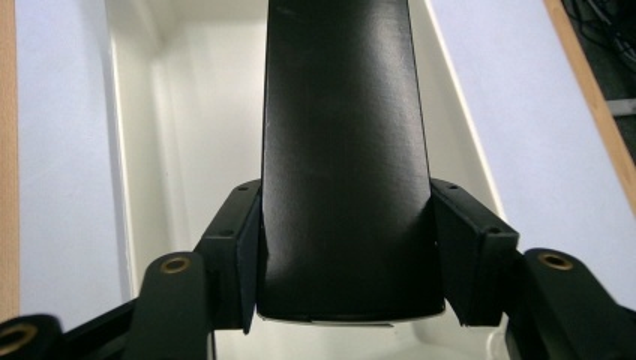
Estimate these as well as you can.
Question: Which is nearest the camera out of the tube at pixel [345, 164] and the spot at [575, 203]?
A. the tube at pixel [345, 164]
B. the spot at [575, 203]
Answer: A. the tube at pixel [345, 164]

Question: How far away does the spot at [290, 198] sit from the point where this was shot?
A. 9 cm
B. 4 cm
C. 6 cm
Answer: A. 9 cm

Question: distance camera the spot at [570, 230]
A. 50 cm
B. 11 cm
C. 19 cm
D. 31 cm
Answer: D. 31 cm

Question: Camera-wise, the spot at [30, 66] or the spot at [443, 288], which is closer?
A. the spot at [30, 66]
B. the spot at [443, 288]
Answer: B. the spot at [443, 288]

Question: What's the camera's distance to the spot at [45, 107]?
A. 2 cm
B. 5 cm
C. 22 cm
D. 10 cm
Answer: C. 22 cm

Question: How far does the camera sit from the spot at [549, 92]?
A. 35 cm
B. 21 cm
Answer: A. 35 cm

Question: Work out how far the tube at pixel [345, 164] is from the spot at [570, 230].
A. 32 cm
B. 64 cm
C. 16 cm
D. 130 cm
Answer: A. 32 cm

